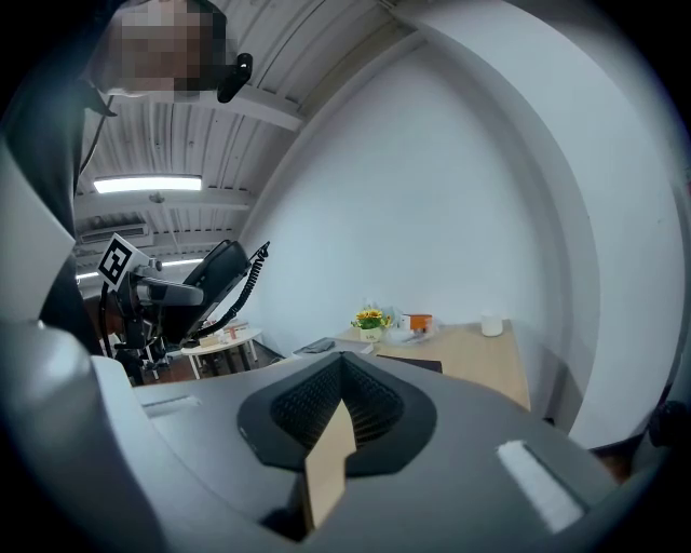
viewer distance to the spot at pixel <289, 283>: 1.78 meters
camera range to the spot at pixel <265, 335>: 2.54 meters
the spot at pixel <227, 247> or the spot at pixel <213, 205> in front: The spot at pixel <227, 247>
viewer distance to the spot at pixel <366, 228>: 1.07 meters
